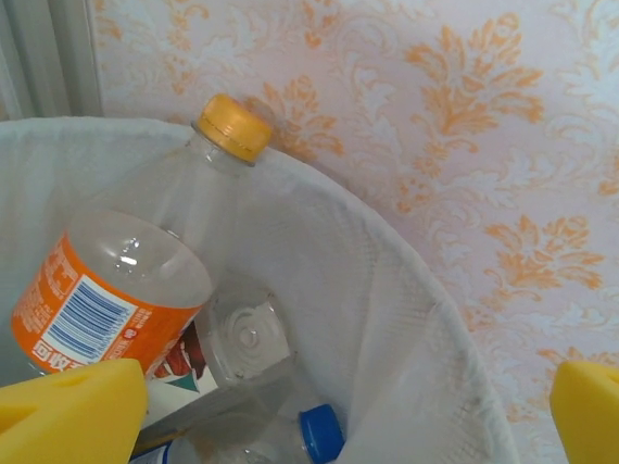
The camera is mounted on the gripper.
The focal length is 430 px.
Suppose another picture is butted against this photo's right edge. Is the bin at (434, 318) nearer that shared border than the opposite edge? Answer: Yes
A vertical line starts at the photo's centre and slides sideways. To cross the orange-label bottle at (119, 297) before reaching a side edge, which way should it slide, left or right? Answer: Left
